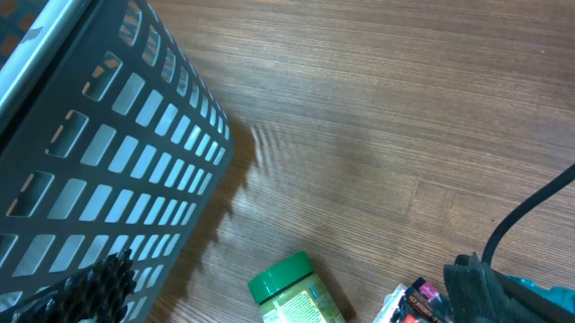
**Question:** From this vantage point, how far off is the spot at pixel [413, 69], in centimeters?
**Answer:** 38.1 cm

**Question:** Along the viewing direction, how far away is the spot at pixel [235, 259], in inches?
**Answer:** 14.7 in

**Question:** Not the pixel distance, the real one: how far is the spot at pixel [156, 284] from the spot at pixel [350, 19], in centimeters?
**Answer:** 39.3 cm

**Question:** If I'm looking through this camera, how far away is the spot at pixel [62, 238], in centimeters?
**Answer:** 19.9 cm

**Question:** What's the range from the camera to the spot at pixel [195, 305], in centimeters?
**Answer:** 37.2 cm

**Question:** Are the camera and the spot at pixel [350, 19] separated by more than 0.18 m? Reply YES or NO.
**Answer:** YES

